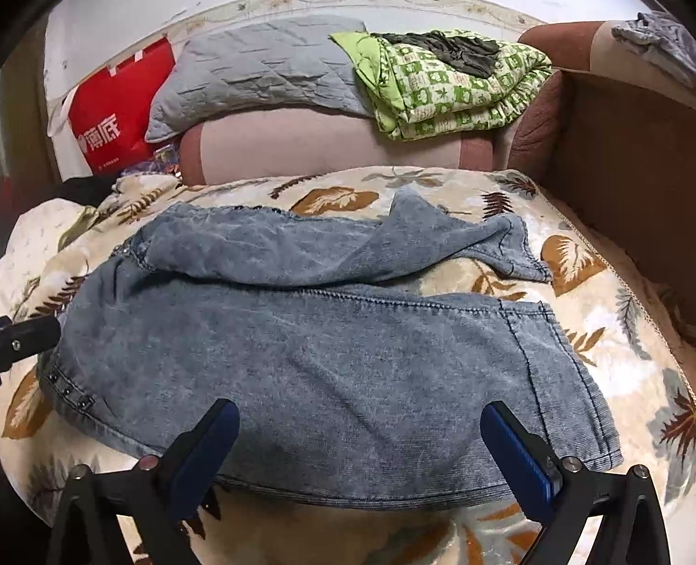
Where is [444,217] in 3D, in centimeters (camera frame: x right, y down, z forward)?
(9.3, -6.5, 26.8)

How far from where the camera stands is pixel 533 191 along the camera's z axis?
0.518 m

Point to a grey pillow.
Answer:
[257,72]

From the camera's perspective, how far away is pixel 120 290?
255 millimetres

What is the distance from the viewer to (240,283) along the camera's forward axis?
0.928 feet

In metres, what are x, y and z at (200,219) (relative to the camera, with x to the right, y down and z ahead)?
(-0.176, -0.079, 0.312)

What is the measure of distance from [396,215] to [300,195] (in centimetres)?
27.3

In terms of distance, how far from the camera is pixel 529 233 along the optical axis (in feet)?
1.207

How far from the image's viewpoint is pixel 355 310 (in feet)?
0.811

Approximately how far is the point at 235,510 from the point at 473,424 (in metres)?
0.160

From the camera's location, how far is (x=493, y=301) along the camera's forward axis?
0.785 ft

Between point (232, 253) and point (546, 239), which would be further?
point (546, 239)

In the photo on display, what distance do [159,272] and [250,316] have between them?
0.456ft

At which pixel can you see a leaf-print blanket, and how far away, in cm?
(588, 323), 22.5 cm

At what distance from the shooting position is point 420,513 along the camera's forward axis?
12.1cm

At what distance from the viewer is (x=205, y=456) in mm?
73

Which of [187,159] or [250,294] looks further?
[187,159]

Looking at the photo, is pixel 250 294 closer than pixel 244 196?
Yes

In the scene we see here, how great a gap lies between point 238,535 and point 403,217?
0.901ft
